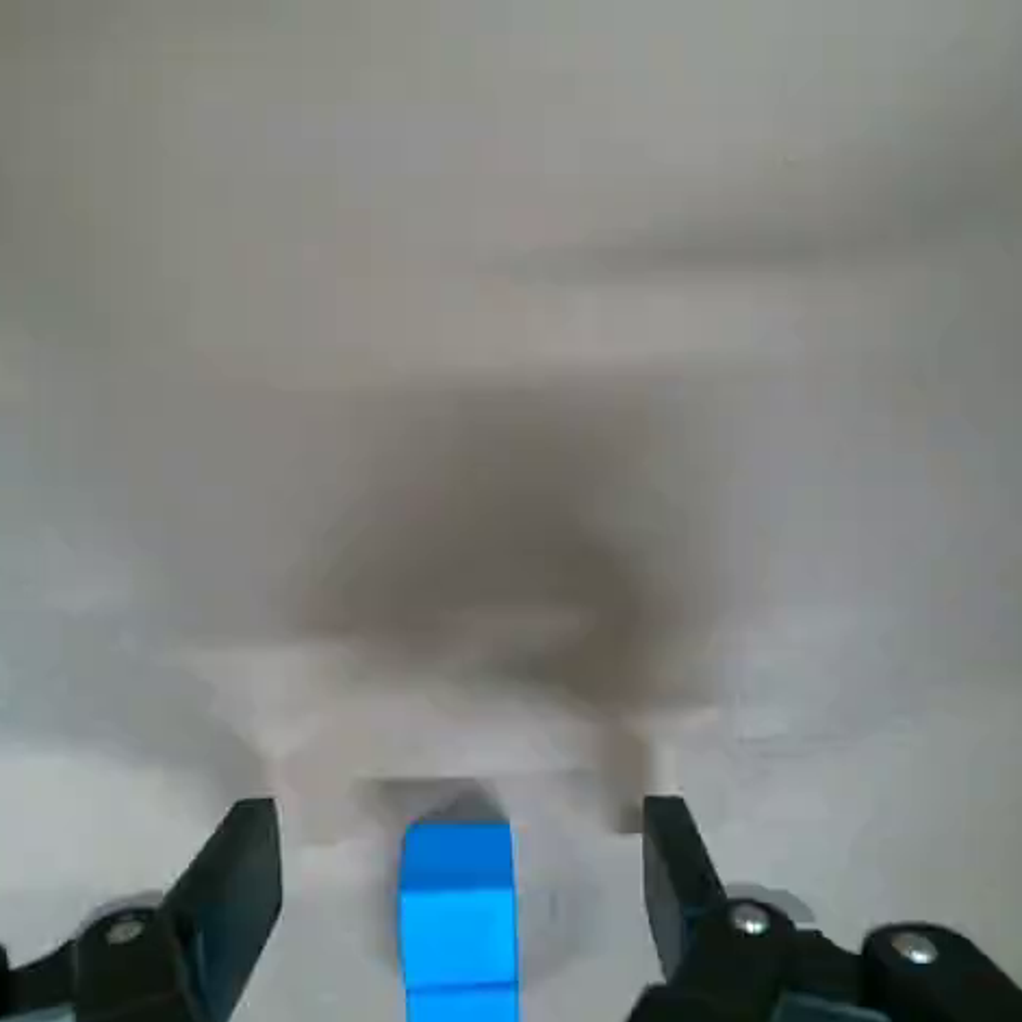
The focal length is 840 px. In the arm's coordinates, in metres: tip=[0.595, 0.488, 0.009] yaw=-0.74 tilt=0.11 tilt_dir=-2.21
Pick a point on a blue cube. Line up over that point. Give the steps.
Blue cube: at (456, 908)
Spot straight below the gripper: (466, 818)
Offset right in the image ≈ -0.002 m
Offset up in the image ≈ -0.006 m
Image right, in the arm's axes = (cos(yaw), sin(yaw)) = (cos(-0.74), sin(-0.74)) = (0.738, -0.674)
Image up, in the arm's axes = (-sin(yaw), cos(yaw)) = (0.674, 0.738)
Move = offset right × image right + offset up × image up = -0.002 × (0.738, -0.674) + (-0.006) × (0.674, 0.738) = (-0.006, -0.003) m
New position = tip + move = (0.595, 0.488) + (-0.006, -0.003) = (0.589, 0.485) m
Distance to move = √((-0.006)² + (-0.003)²) = 0.007 m
Lined up before the move (within 0.02 m)? 0.007 < 0.02, so yes
